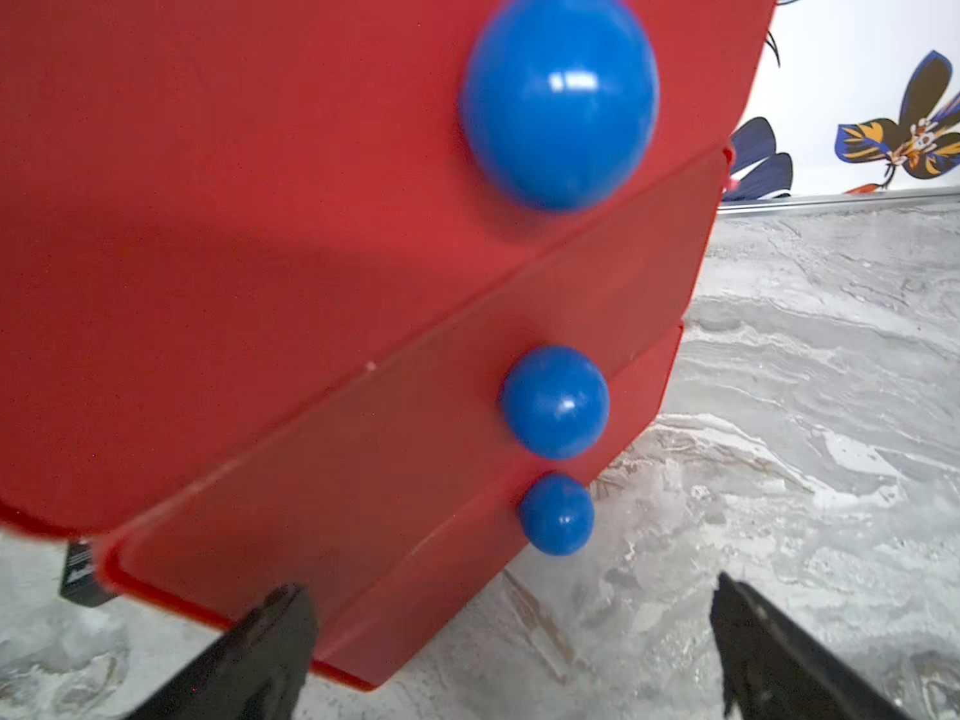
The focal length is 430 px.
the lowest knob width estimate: 2.9 centimetres
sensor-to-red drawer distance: 6.2 centimetres
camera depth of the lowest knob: 16.6 centimetres
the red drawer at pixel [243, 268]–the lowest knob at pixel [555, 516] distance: 13.5 centimetres
